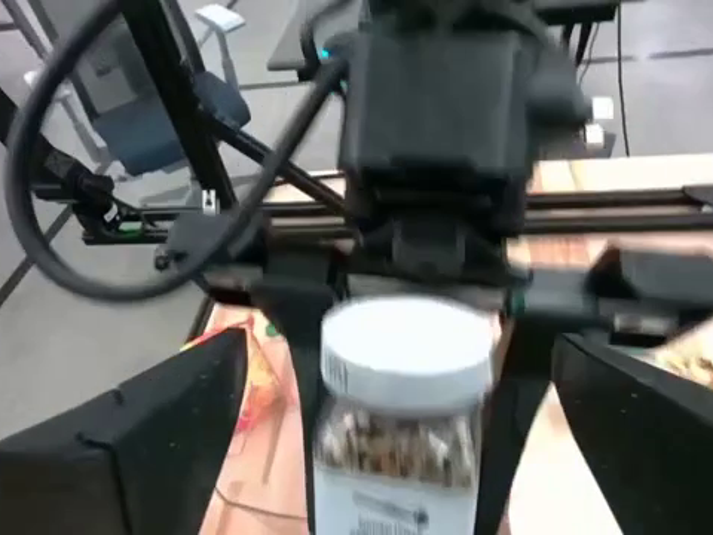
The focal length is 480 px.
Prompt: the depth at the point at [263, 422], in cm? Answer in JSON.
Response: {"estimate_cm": 56.7}

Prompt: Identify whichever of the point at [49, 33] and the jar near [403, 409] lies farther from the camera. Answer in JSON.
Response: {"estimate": "point at [49, 33]"}

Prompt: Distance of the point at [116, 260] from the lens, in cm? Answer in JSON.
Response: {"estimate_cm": 208.3}

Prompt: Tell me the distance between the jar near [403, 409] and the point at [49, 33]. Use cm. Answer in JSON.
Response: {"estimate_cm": 211.7}

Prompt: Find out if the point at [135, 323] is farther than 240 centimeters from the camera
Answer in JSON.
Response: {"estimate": false}

